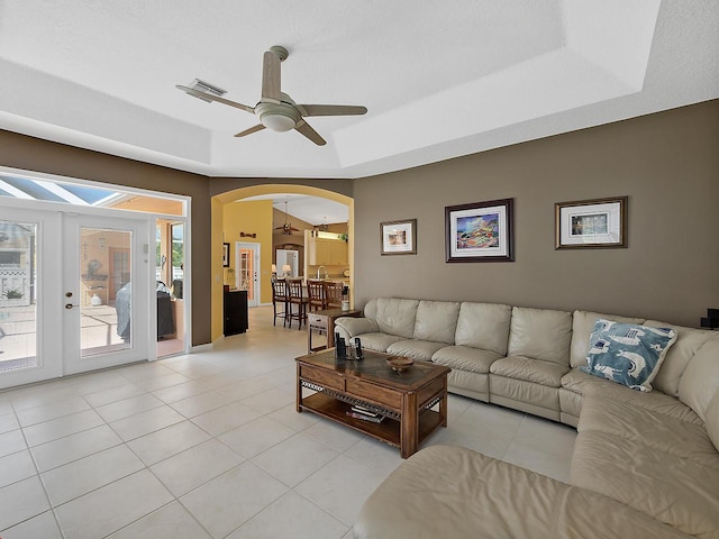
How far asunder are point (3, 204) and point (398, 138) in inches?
172

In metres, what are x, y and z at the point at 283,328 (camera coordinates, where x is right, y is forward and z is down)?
(-1.67, 7.29, 1.30)

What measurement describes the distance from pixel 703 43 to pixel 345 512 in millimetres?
3588

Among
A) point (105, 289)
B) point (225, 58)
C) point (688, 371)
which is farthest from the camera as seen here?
point (105, 289)

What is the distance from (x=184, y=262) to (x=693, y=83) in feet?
19.6

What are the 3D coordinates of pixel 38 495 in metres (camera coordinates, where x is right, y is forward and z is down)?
(-1.92, 1.98, 1.36)

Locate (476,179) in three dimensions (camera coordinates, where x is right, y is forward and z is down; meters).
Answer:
(1.48, 4.17, -1.14)

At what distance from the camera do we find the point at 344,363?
2.94m

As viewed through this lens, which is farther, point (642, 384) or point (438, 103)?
point (438, 103)

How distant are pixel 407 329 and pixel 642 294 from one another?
2452 mm

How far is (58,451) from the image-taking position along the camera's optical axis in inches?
96.0

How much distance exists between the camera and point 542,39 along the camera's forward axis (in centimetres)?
259

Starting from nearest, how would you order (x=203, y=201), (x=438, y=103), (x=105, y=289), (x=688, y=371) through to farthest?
(x=688, y=371), (x=438, y=103), (x=105, y=289), (x=203, y=201)

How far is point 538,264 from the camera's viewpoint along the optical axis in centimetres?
372

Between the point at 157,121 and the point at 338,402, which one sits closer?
the point at 338,402

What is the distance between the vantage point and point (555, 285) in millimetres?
3604

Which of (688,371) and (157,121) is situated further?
(157,121)

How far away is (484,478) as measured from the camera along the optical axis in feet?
4.73

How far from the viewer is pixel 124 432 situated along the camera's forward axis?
8.90 feet

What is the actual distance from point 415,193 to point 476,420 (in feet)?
10.0

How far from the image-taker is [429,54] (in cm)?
278

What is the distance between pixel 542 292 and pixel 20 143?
19.4ft

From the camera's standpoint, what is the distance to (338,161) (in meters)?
4.68
